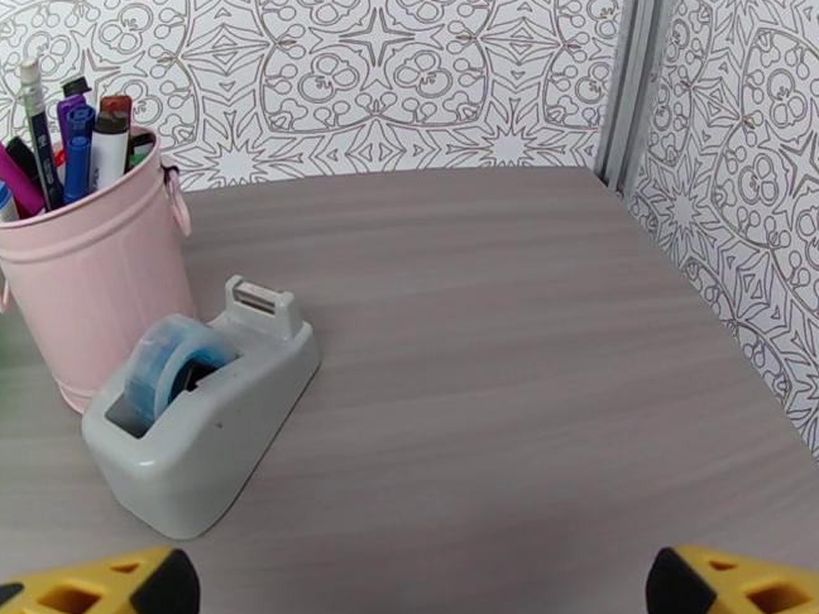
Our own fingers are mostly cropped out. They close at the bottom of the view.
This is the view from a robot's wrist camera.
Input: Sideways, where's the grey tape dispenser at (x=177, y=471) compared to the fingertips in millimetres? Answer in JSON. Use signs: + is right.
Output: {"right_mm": -92}
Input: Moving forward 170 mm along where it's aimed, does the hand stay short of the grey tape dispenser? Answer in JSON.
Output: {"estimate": false}
